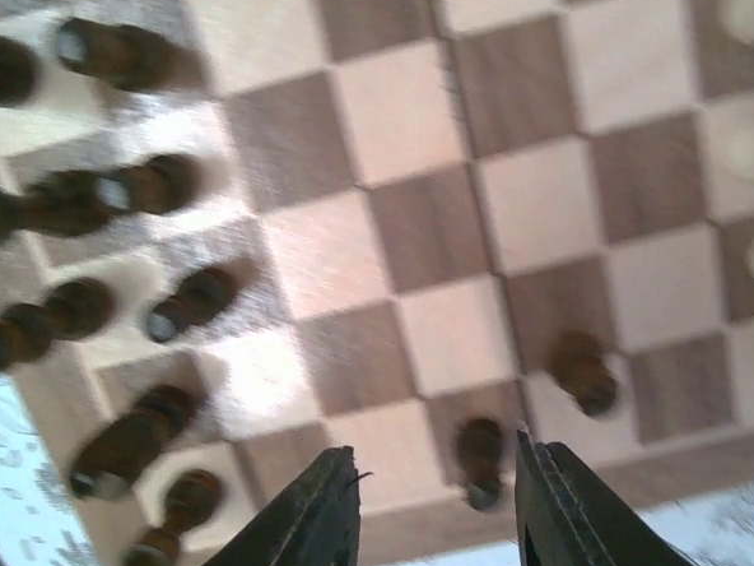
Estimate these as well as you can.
Relative to my fingertips, how far to the side is the dark brown pawn at (122, 54), in inches? Count right as positive. Answer: -2.9
How far must the end effector move forward until its tips are level with the chessboard at (452, 129), in inches? Answer: 2.8
Compute the distance along the gripper's forward axis from the finger tips to the dark brown pawn at (122, 54). Use inches. Answer: 2.2
